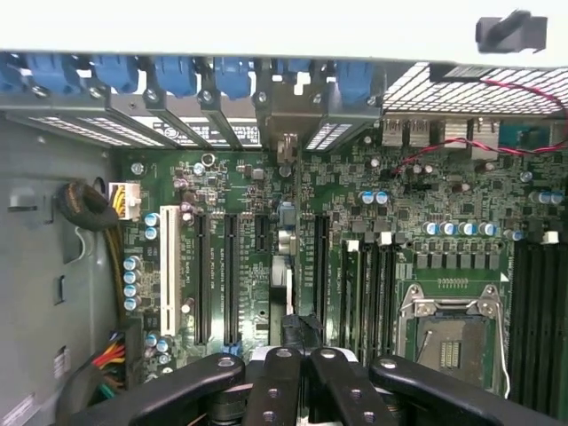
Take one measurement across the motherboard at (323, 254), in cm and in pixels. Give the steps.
True size ≈ 27.4 cm
Endpoints: (125, 246), (514, 263)
Size in the image = √((514 − 125)² + (263 − 246)²) = 389 px
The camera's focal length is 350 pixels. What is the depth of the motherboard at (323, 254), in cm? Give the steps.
Depth = focal length × true size ÷ size in the image = 350 × 27.4 ÷ 389 = 24.7 cm
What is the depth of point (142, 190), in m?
0.236
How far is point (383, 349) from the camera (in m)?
0.246
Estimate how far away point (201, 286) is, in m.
0.240
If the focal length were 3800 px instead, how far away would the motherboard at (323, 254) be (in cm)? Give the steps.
Depth = focal length × true size ÷ size in the image = 3800 × 27.4 ÷ 389 = 267.7 cm
